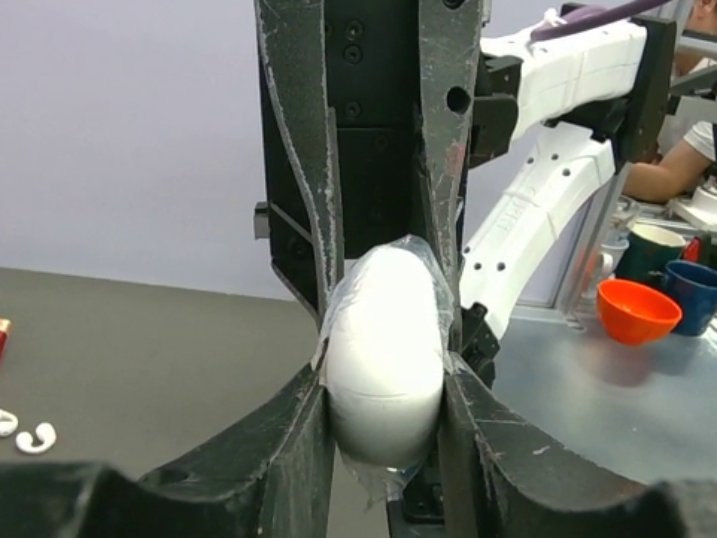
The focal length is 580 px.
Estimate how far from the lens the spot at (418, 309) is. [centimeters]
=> Close to 12.5 cm.
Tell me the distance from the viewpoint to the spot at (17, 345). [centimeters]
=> It's 58.6 cm away.
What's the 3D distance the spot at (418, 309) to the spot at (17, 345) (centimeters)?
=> It comes to 58.4 cm.
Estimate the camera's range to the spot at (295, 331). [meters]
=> 0.689 m.
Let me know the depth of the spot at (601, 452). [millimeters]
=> The depth is 576 mm.
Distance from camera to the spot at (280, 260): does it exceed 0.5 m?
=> no
